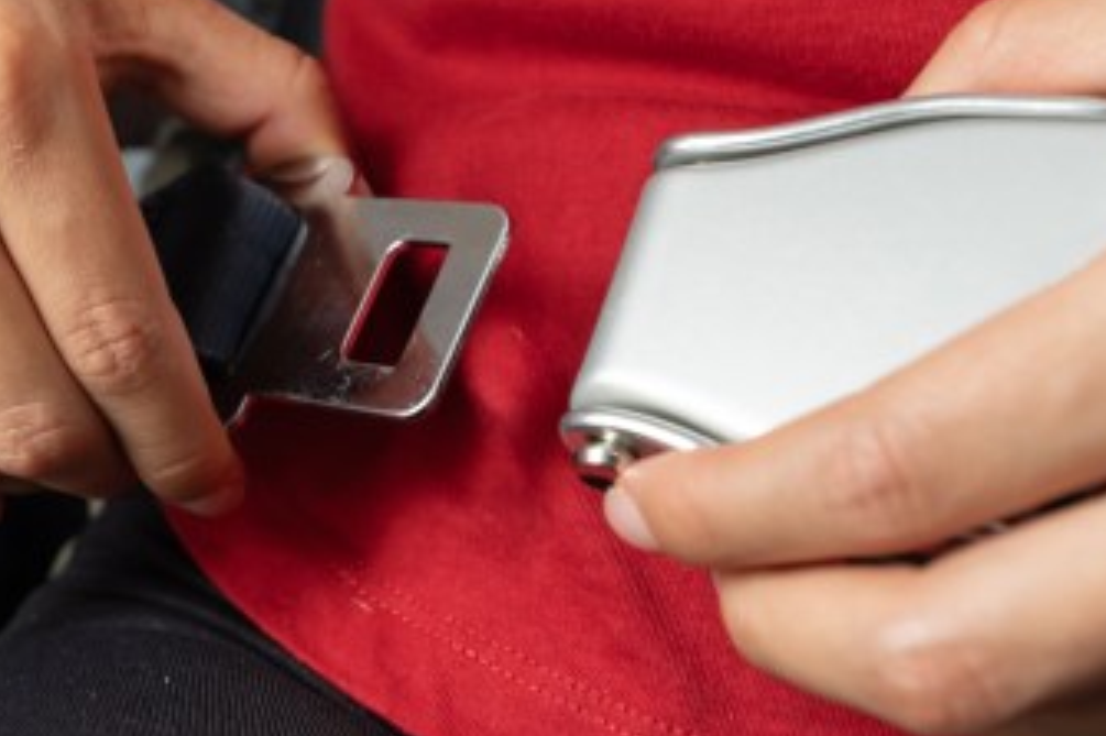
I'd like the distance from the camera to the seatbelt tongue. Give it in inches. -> 13.4 inches
